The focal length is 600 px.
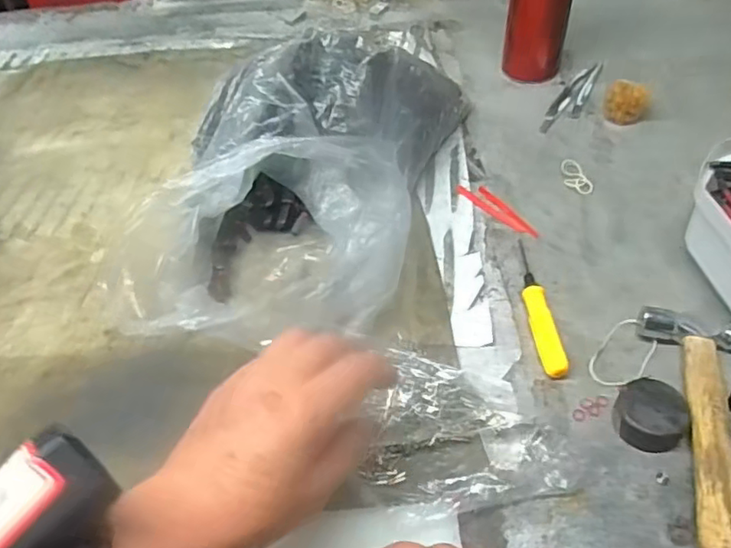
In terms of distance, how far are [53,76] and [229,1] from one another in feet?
0.78

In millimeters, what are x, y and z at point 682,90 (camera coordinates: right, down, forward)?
(311, -180, 591)

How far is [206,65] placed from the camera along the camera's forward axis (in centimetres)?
68.5

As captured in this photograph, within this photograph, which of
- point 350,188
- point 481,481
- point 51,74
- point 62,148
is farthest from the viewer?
point 51,74

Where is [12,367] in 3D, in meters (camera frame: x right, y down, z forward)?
(-0.250, 0.066, 0.426)

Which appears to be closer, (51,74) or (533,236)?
(533,236)

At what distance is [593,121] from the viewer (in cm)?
57.2

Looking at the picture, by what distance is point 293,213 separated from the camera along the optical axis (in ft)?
1.62

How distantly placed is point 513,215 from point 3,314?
0.41 m

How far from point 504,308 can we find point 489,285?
24mm

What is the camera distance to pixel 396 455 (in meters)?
0.35

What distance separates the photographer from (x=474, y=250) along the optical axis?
1.542ft

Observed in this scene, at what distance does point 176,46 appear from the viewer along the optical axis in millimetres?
726

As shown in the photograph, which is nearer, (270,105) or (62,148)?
(270,105)

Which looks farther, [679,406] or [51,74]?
[51,74]

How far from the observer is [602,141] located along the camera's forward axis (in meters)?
0.55

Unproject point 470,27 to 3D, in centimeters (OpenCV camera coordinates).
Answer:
(12.3, -29.0, 70.7)

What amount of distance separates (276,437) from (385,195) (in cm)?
22.6

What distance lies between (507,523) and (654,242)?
254 mm

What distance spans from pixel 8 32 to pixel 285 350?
0.73 metres

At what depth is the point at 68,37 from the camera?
755 mm

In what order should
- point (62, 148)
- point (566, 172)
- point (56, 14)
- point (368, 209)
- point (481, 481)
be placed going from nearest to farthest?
point (481, 481)
point (368, 209)
point (566, 172)
point (62, 148)
point (56, 14)

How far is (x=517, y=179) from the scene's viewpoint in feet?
1.72
